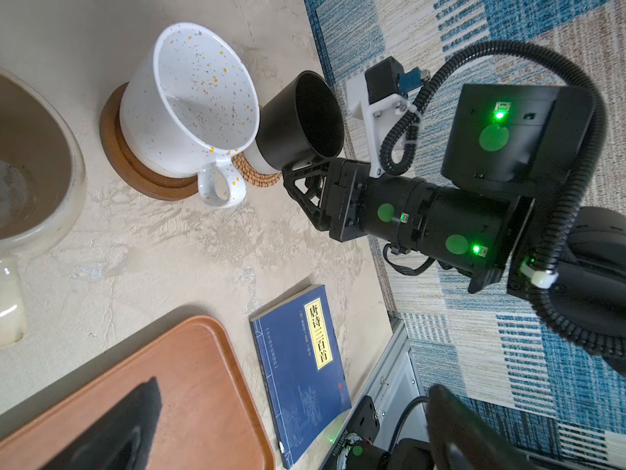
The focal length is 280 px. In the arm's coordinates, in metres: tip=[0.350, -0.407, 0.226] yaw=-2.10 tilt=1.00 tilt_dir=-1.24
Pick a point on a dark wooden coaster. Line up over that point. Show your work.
Dark wooden coaster: at (162, 187)
Going straight down, the gripper lands at: (112, 348)
Offset right in the image ≈ 0.022 m
Offset up in the image ≈ 0.137 m
Image right, in the arm's axes = (cos(yaw), sin(yaw)) = (cos(-2.10), sin(-2.10)) = (-0.505, -0.863)
Image up, in the arm's axes = (-sin(yaw), cos(yaw)) = (0.863, -0.505)
Move = offset right * image right + offset up * image up = 0.022 * (-0.505, -0.863) + 0.137 * (0.863, -0.505) = (0.107, -0.088) m
Goal = tip + move = (0.350, -0.407) + (0.107, -0.088) = (0.457, -0.495) m
Length of the move = sqrt(0.107^2 + (-0.088)^2) = 0.139 m
Lined up already (within 0.02 m)? 0.139 >= 0.02, so no
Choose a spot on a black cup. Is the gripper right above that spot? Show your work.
Black cup: at (300, 128)
Going straight down, the gripper lands at: (112, 348)
Offset right in the image ≈ 0.110 m
Offset up in the image ≈ 0.191 m
Image right, in the arm's axes = (cos(yaw), sin(yaw)) = (cos(-2.10), sin(-2.10)) = (-0.505, -0.863)
Image up, in the arm's axes = (-sin(yaw), cos(yaw)) = (0.863, -0.505)
Move = offset right * image right + offset up * image up = 0.110 * (-0.505, -0.863) + 0.191 * (0.863, -0.505) = (0.109, -0.191) m
Goal = tip + move = (0.350, -0.407) + (0.109, -0.191) = (0.459, -0.598) m
Length of the move = sqrt(0.109^2 + (-0.191)^2) = 0.220 m
Lined up (within 0.02 m)? 0.220 >= 0.02, so no
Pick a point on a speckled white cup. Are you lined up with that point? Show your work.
Speckled white cup: at (190, 99)
Going straight down, the gripper lands at: (112, 348)
Offset right in the image ≈ 0.031 m
Offset up in the image ≈ 0.220 m
Image right, in the arm's axes = (cos(yaw), sin(yaw)) = (cos(-2.10), sin(-2.10)) = (-0.505, -0.863)
Image up, in the arm's axes = (-sin(yaw), cos(yaw)) = (0.863, -0.505)
Move = offset right * image right + offset up * image up = 0.031 * (-0.505, -0.863) + 0.220 * (0.863, -0.505) = (0.174, -0.138) m
Goal = tip + move = (0.350, -0.407) + (0.174, -0.138) = (0.524, -0.545) m
Length of the move = sqrt(0.174^2 + (-0.138)^2) = 0.222 m
Lined up (within 0.02 m)? 0.222 >= 0.02, so no
